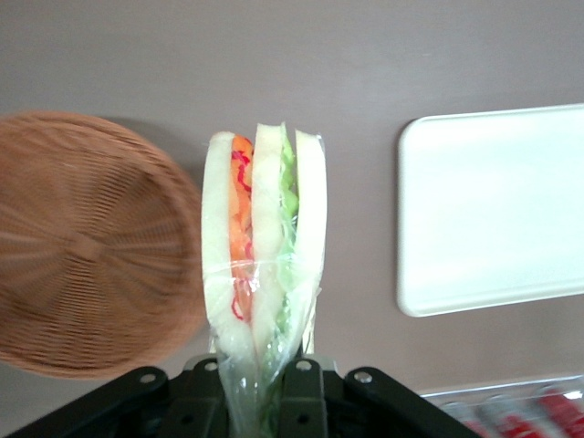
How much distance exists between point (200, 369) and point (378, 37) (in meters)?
0.398

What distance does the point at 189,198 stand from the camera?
35.7 centimetres

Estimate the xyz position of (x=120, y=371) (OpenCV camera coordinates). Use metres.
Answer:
(-0.196, 0.168, 0.398)

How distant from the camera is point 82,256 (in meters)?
0.401

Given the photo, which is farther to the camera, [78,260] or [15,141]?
[78,260]

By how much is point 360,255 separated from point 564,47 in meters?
0.347

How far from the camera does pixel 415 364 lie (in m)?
0.521

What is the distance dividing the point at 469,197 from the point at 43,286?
1.734 ft

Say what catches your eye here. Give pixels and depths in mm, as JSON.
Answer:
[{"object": "basket", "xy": [82, 245], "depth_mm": 399}, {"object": "tray", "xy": [493, 211], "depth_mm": 466}]

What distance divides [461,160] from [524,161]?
3.47 inches

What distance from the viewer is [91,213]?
15.40 inches

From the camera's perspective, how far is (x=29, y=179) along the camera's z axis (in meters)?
0.374

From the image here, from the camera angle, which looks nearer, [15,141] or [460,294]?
[15,141]

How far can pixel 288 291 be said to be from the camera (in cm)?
12.8

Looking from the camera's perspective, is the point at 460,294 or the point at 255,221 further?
the point at 460,294

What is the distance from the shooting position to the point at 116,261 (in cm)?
40.8

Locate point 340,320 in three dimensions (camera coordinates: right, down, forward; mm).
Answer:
(63, 133, 485)

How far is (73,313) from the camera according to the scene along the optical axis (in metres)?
0.419
